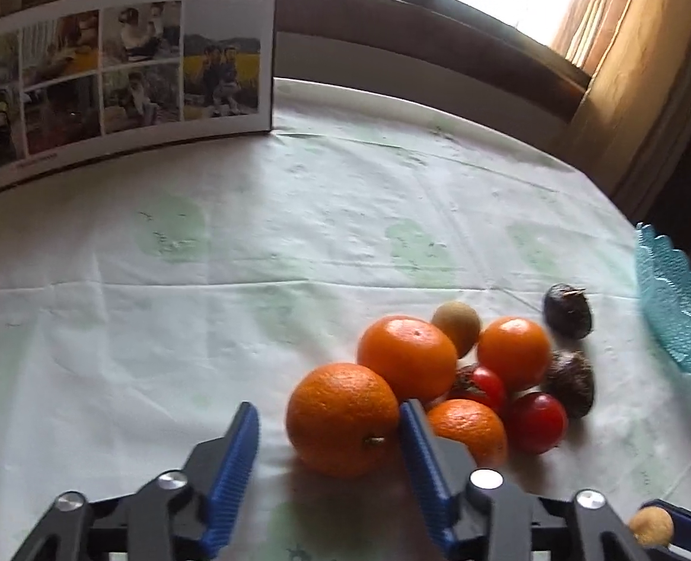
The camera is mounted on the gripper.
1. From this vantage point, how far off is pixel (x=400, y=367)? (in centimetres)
about 13 centimetres
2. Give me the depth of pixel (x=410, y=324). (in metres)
about 0.14 metres
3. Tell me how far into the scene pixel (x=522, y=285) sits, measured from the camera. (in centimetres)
about 24 centimetres
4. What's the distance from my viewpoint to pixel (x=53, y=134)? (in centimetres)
about 19 centimetres
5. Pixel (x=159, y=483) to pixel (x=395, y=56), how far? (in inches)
about 30 inches
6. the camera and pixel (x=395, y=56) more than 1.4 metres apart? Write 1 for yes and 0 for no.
0
